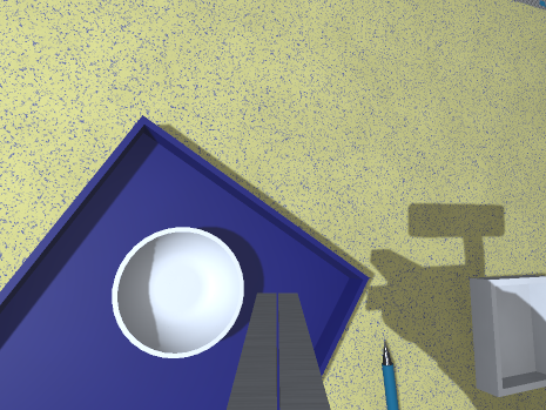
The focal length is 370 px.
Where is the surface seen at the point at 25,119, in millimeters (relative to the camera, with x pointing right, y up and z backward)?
(-162, 56, -243)

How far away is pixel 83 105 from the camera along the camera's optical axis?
0.256 meters

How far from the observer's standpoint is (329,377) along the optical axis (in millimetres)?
300

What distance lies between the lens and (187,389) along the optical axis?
25.7 cm

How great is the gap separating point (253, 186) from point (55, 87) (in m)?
0.152

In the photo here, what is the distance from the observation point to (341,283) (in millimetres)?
310

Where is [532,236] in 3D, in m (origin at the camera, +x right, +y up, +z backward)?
(0.291, -0.036, -0.408)

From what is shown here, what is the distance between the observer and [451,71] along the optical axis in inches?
15.38

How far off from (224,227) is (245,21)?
173 mm

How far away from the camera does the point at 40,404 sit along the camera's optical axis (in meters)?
0.225

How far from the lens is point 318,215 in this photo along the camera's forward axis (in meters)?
0.313

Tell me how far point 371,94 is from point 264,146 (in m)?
0.124

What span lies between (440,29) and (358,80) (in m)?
0.130

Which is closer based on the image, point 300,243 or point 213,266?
point 213,266

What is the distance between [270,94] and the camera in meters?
0.310
